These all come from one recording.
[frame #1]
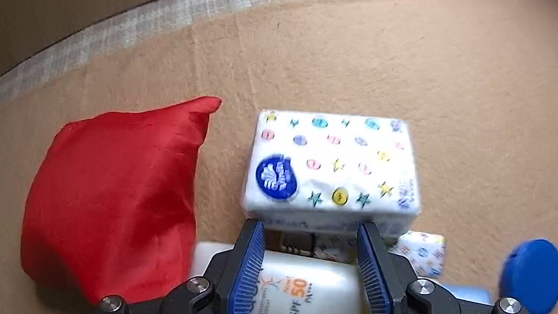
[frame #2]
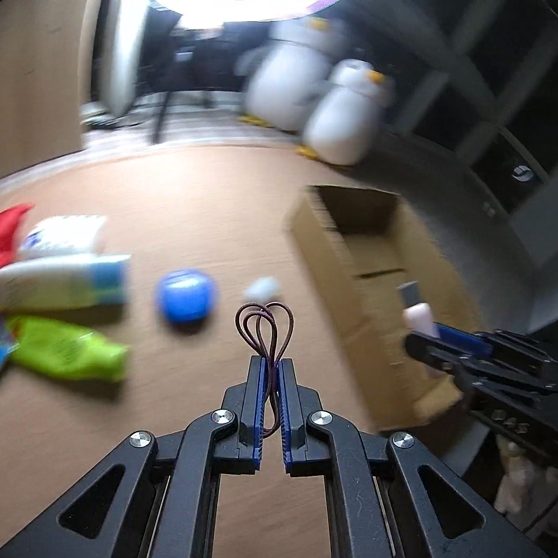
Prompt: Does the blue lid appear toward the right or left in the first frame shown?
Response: right

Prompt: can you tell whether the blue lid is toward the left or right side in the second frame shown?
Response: left

